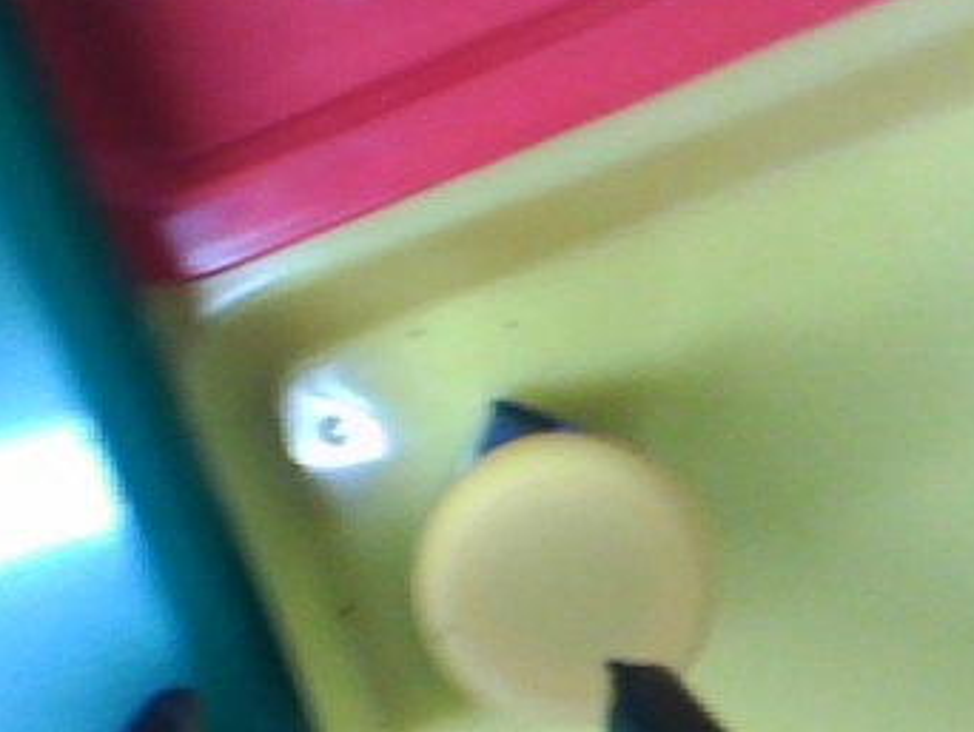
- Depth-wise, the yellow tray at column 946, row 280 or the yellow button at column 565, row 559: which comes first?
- the yellow button
